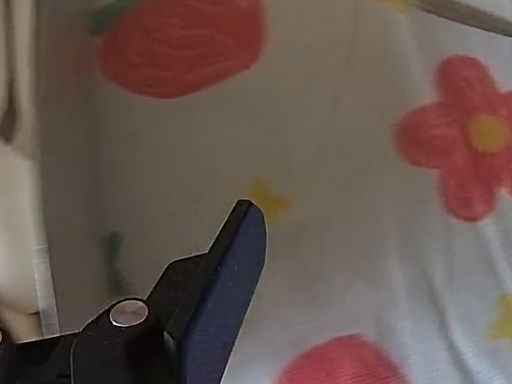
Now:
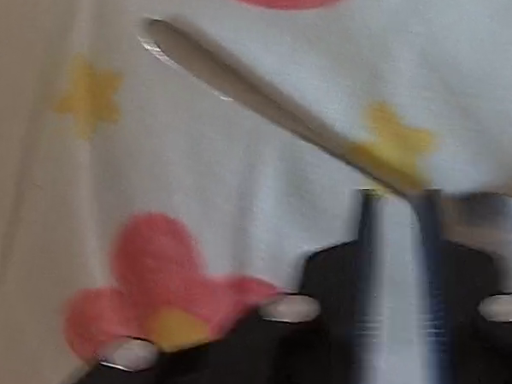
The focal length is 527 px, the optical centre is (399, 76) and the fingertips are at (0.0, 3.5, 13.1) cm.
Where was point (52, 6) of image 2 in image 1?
out of view
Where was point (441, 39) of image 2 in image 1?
out of view
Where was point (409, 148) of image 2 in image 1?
out of view
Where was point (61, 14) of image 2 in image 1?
out of view
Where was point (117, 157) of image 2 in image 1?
[428, 25]
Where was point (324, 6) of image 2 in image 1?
out of view
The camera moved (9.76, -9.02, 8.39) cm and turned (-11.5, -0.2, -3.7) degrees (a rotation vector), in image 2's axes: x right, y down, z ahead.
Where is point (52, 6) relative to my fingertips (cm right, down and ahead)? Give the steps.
In image 1: out of view, so can't triangulate
Estimated depth ≈ 14.4 cm
Right of the camera ≈ -11.3 cm
Down from the camera ≈ -2.3 cm
Offset = (right, down, depth) − fingertips = (-11.3, -2.3, 14.4) − (0.0, 3.5, 13.1) = (-11.3, -5.8, 1.3) cm
Between the fingers? no
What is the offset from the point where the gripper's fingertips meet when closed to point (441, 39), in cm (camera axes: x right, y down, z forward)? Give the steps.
In image 1: out of view, so can't triangulate
Estimated depth ≈ 16.1 cm
Right of the camera = (x − centre x) × depth / focal length = (441 − 399) × 16.1 / 527 = 1.3 cm
Down from the camera = (y − centre y) × depth / focal length = (39 − 76) × 16.1 / 527 = -1.1 cm
Offset = (right, down, depth) − fingertips = (1.3, -1.1, 16.1) − (0.0, 3.5, 13.1) = (1.3, -4.6, 3.0) cm
Between the fingers? no
